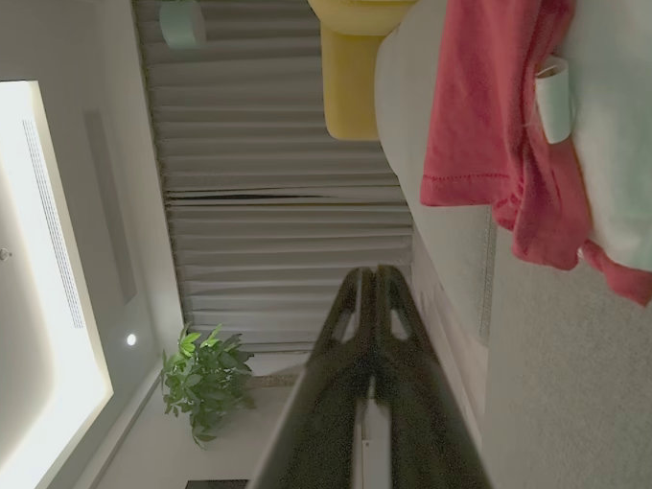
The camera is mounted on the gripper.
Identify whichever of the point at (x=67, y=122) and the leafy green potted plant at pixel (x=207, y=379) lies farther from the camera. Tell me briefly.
Probably the leafy green potted plant at pixel (x=207, y=379).
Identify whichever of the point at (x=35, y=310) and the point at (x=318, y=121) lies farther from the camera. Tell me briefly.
Probably the point at (x=318, y=121).
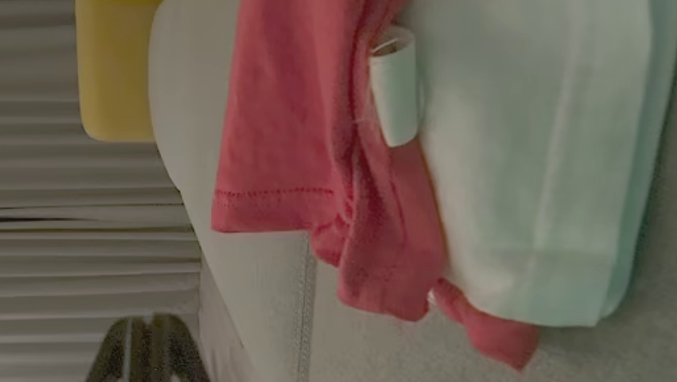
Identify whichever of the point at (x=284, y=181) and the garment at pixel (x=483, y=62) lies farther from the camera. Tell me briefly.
Probably the point at (x=284, y=181).
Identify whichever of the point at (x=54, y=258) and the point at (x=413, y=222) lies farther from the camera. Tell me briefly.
Probably the point at (x=54, y=258).
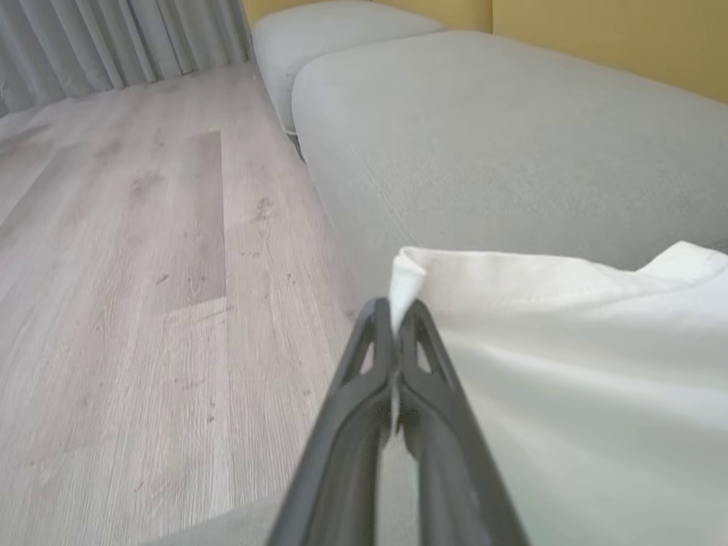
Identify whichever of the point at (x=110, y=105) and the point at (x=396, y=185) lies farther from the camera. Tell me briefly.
Probably the point at (x=110, y=105).
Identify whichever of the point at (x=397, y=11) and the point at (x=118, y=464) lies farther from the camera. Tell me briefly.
Probably the point at (x=397, y=11).
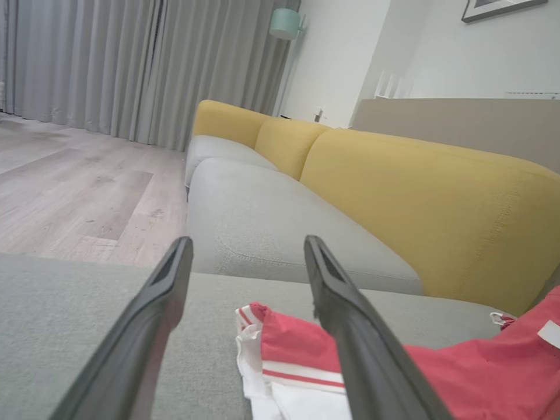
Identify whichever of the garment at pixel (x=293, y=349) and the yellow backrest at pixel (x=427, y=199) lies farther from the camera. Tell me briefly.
Probably the yellow backrest.
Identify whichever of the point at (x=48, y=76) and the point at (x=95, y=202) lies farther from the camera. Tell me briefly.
Probably the point at (x=48, y=76).
